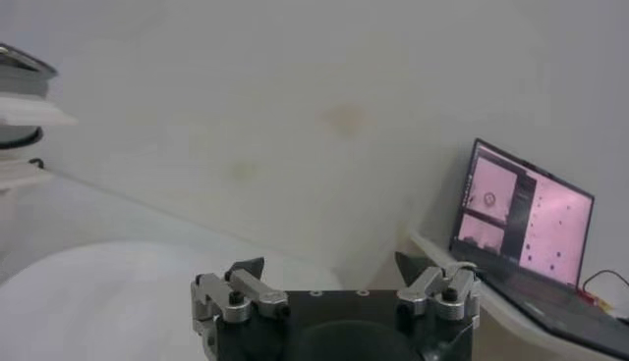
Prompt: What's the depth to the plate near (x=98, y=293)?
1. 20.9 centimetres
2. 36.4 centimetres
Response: 2

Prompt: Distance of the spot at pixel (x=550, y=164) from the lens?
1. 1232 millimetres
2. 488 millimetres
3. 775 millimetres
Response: 3

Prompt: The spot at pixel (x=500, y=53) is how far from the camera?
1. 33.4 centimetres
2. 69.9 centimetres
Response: 2

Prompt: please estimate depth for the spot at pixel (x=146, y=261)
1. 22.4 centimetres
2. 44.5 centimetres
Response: 2

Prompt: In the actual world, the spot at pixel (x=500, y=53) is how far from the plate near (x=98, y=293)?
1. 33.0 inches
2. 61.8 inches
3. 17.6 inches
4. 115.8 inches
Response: 1

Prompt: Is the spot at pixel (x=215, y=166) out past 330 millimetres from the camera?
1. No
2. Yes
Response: 2

